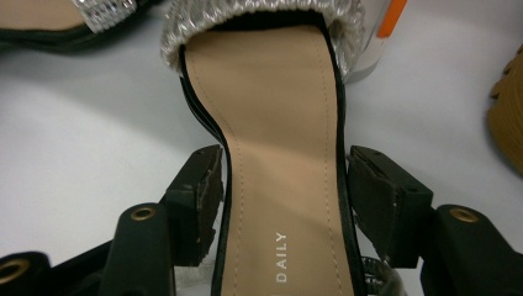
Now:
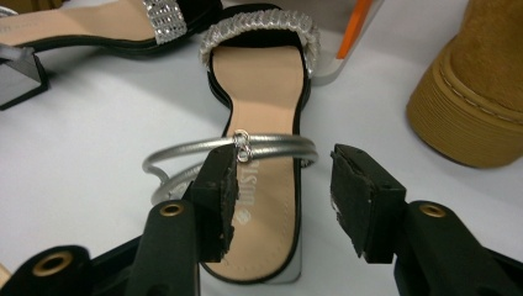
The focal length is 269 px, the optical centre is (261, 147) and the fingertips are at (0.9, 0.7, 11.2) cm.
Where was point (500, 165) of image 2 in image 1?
out of view
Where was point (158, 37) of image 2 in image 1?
[91, 23]
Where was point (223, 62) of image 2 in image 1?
[203, 60]
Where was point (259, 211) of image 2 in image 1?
out of view
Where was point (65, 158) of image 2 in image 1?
out of view
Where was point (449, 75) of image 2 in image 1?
out of view
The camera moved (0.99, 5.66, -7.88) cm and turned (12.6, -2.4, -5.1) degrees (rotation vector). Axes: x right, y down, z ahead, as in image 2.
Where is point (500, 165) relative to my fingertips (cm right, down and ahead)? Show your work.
Match in image 1: out of view, so can't triangulate
Depth by eye ≈ 18.1 cm
Right of the camera ≈ 16.3 cm
Down from the camera ≈ 1.2 cm
Offset = (right, down, depth) − fingertips = (16.3, 1.2, 18.1) − (0.9, 0.7, 11.2) = (15.4, 0.5, 6.9) cm
Between the fingers? no
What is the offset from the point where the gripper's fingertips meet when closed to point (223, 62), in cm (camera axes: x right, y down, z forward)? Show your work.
Match in image 1: (203, 60)
Lens distortion: small
With the camera's turn undone = (203, 60) rotated by (-12.6, 2.4, 5.1) degrees = (222, 118)
Parallax in y = 118 − 62 = 56 px
Pixels from centre = 118 − 147 = -29 px
Depth = (focal length × move down − pixels from centre × move ahead) ÷ parallax = (269 × 5.66 − (-29) × (-7.88)) ÷ 56 = (1522.54 − 228.52) ÷ 56 = 1294.02 ÷ 56 = 23.1 cm
Right of the camera = (x − centre x) × depth ÷ focal length = (223 − 261) × 23.1 ÷ 269 = -3.3 cm
Down from the camera = (y − centre y) × depth ÷ focal length = (62 − 147) × 23.1 ÷ 269 = -7.3 cm
Offset = (right, down, depth) − fingertips = (-3.3, -7.3, 23.1) − (0.9, 0.7, 11.2) = (-4.2, -8.0, 11.9) cm
Between the fingers? no
